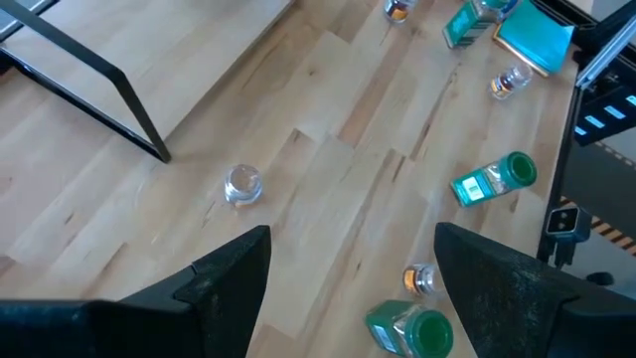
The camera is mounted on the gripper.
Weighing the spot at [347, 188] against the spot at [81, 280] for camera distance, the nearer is the spot at [81, 280].
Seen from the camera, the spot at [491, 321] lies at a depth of 7.6 cm.
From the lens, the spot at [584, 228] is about 45.3 cm away.
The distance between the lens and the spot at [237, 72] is 44.5 cm.
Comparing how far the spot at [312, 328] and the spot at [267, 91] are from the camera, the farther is the spot at [267, 91].
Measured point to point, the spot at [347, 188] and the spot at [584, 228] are 34.5 cm apart.
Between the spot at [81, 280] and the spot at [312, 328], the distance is 25.2 cm.
